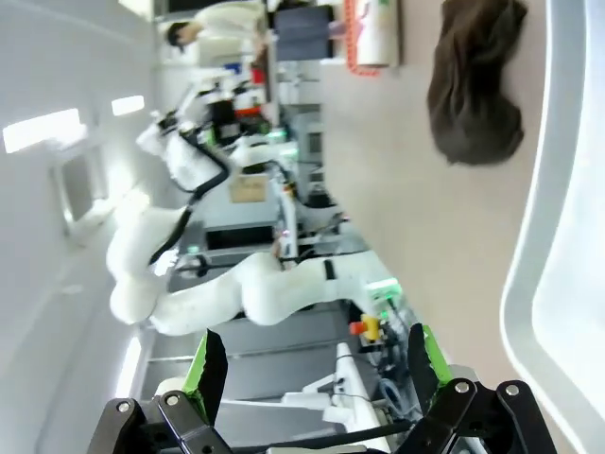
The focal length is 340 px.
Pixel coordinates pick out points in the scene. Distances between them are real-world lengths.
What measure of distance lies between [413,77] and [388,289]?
1.781ft

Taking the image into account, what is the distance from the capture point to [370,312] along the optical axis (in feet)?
2.831

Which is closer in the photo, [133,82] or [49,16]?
[49,16]

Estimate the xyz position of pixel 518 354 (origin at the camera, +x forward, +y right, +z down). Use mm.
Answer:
(216, 165, 93)

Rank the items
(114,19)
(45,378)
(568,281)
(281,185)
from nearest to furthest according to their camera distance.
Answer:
(568,281)
(45,378)
(281,185)
(114,19)

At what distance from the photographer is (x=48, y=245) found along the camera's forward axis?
6.613ft

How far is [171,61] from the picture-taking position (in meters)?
4.610

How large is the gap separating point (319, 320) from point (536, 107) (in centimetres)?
404.8

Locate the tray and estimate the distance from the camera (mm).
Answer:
[566,237], 192 mm

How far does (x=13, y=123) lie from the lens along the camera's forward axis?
5.195ft

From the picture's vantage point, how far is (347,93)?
657 mm

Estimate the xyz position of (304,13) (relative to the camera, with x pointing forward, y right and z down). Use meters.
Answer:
(0.424, 0.003, -0.312)

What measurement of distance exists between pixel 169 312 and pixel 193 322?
5.8cm

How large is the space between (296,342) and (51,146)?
314.7cm

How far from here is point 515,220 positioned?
0.831 ft

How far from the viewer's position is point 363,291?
820 mm

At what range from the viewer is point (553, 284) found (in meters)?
0.207

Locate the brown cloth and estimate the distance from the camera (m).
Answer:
[473,80], 0.233 m

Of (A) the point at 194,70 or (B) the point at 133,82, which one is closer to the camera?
(B) the point at 133,82
